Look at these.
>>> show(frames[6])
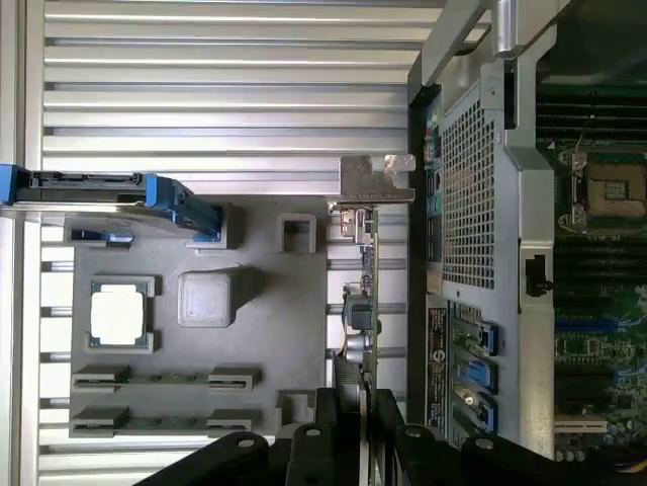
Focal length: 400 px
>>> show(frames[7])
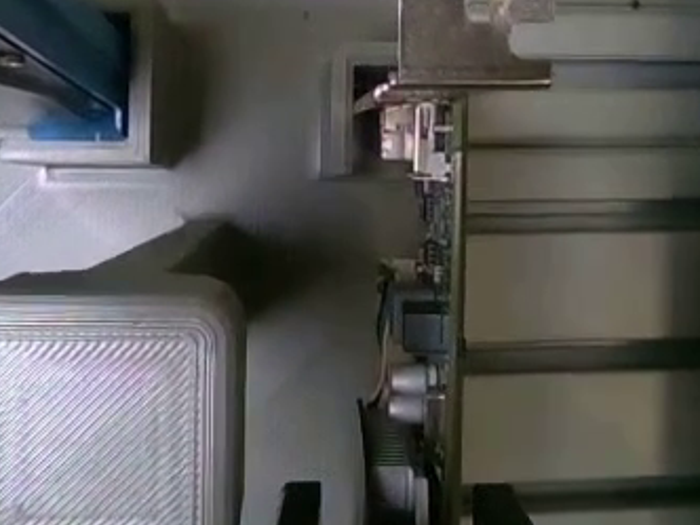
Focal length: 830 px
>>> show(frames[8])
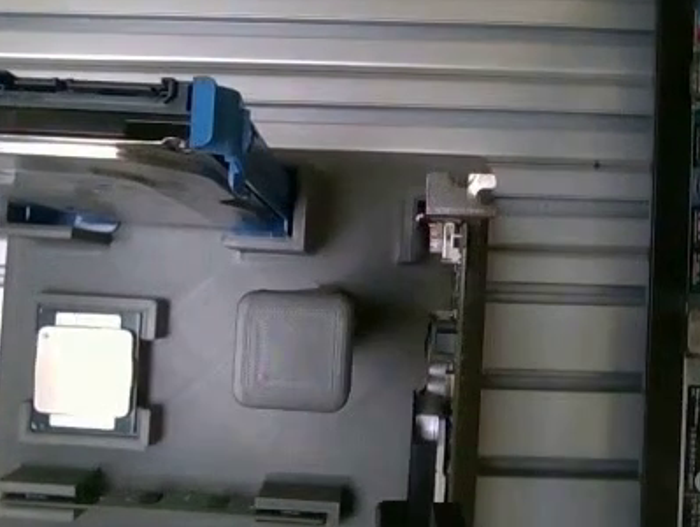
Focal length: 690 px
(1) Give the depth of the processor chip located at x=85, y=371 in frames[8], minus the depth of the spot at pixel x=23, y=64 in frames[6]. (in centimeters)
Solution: -5.6 cm
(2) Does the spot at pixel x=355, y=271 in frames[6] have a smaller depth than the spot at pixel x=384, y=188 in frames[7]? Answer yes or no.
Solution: No
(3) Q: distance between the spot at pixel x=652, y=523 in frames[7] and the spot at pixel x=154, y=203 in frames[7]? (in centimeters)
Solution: 16.7 cm
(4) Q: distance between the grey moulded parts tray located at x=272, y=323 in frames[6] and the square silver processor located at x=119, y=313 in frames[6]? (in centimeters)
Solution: 12.6 cm
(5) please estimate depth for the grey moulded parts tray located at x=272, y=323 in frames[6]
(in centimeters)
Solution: 34.8 cm
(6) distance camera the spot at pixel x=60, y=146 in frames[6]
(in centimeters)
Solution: 35.2 cm
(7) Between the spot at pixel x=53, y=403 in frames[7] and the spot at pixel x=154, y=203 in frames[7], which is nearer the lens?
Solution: The spot at pixel x=53, y=403 in frames[7]
